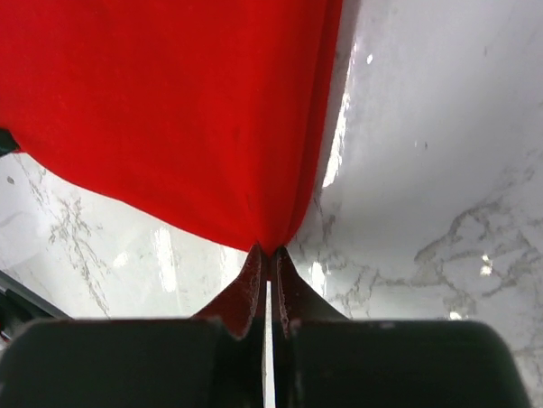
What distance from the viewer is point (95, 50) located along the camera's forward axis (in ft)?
0.508

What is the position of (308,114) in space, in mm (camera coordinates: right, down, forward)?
(13, -30, 118)

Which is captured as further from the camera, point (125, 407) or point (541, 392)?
point (541, 392)

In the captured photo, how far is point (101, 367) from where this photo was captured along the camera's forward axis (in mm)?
32

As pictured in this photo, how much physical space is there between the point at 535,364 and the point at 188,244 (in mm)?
155

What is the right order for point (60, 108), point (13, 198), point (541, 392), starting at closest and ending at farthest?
point (541, 392)
point (60, 108)
point (13, 198)

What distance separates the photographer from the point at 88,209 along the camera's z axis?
0.751 ft

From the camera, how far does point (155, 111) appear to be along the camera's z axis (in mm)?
152

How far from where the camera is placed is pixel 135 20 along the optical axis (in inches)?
5.34

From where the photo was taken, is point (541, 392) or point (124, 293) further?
point (124, 293)

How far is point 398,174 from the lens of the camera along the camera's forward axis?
0.114 meters

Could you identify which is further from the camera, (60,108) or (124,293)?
(124,293)

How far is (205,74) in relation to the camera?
0.429ft

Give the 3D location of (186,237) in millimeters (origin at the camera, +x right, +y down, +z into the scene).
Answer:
(-45, 18, 187)

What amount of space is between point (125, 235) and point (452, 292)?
0.597 feet

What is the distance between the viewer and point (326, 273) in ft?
0.484

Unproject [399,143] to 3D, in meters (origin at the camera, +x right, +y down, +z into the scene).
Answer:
(0.040, -0.019, 0.110)

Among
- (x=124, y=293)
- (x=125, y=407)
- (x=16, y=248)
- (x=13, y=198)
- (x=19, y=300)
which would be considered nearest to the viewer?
(x=125, y=407)

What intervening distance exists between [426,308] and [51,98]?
20.6 cm

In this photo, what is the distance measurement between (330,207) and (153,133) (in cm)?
8.6

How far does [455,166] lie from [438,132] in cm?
1.2

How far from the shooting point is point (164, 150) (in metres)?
0.159

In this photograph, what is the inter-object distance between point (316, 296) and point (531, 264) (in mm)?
68
